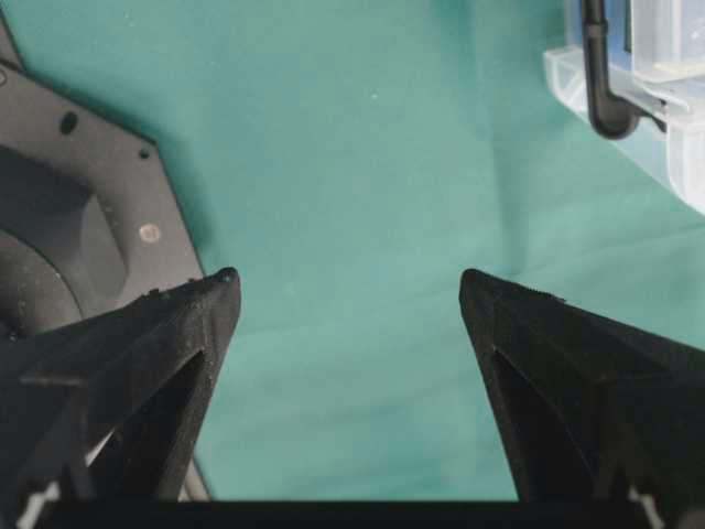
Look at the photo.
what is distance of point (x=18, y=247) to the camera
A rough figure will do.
34 cm.
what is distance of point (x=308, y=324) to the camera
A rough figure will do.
46 cm.
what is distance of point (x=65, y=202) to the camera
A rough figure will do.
39 cm.
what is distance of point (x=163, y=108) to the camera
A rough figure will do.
38 cm.
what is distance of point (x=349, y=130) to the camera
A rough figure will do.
40 cm.
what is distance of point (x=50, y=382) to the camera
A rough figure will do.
9 cm.
